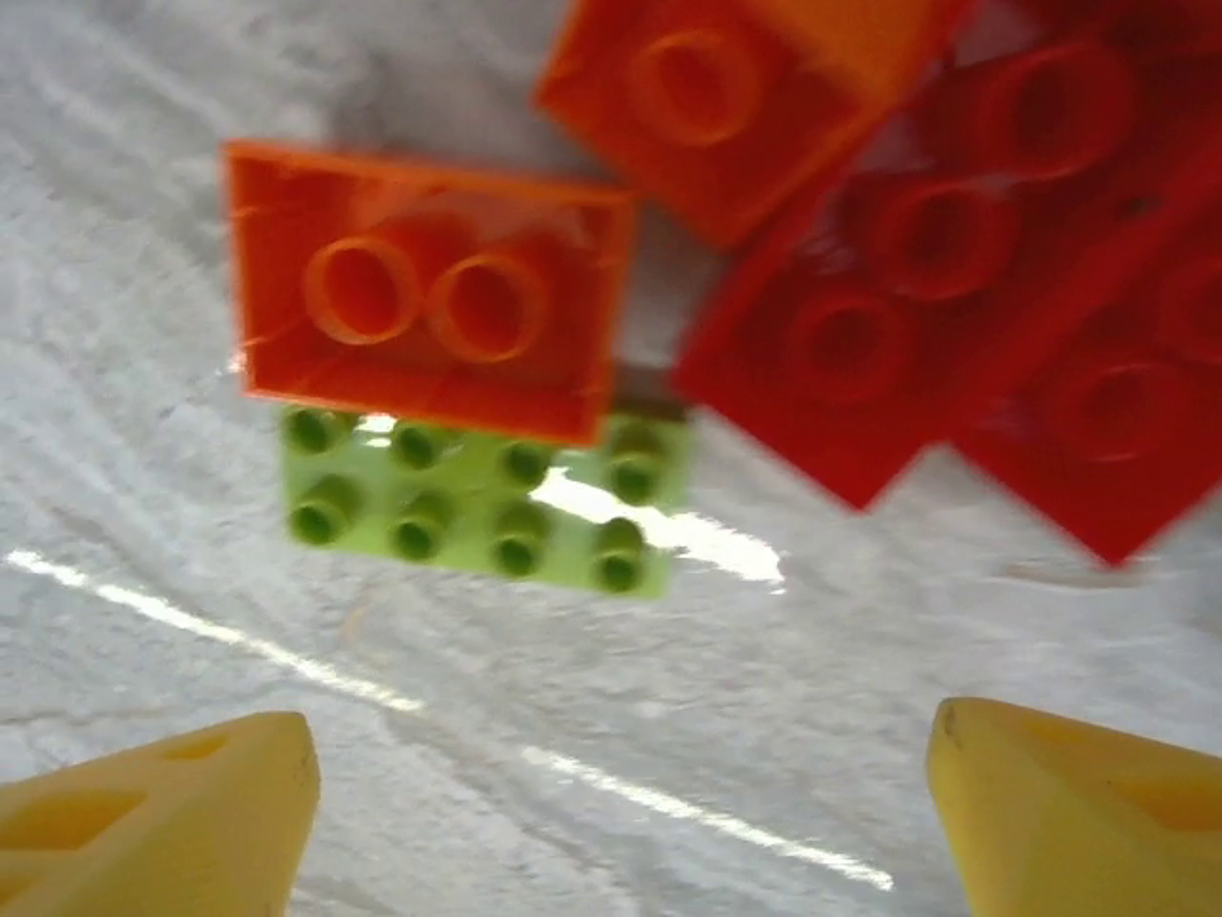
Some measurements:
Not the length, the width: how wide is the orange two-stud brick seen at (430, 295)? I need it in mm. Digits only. 31
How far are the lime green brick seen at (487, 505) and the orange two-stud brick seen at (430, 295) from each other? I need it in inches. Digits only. 1.4
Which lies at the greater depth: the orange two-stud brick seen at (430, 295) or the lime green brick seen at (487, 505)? lime green brick
